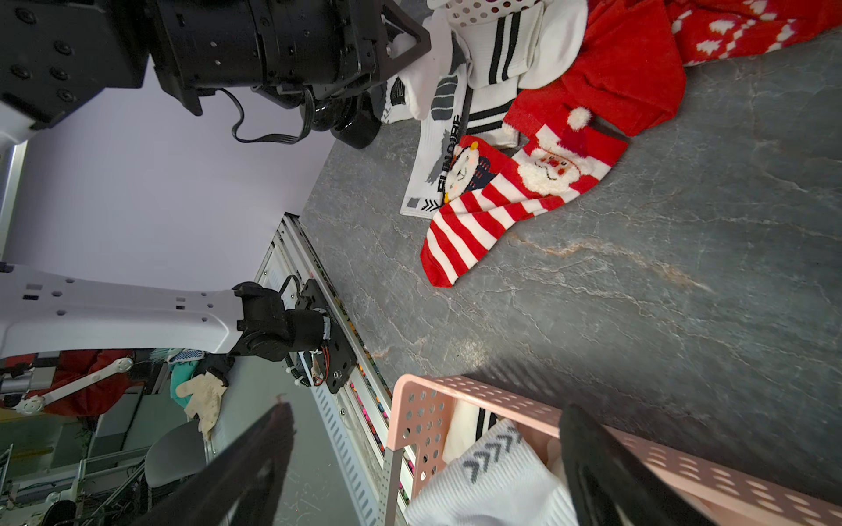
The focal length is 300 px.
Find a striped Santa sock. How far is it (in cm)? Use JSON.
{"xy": [524, 185], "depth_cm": 29.8}
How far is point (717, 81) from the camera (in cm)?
23.0
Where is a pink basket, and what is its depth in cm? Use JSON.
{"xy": [741, 499], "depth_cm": 13.6}
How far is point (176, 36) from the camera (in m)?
0.159
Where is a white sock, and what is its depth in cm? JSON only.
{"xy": [548, 68], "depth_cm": 28.5}
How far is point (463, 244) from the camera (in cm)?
33.6
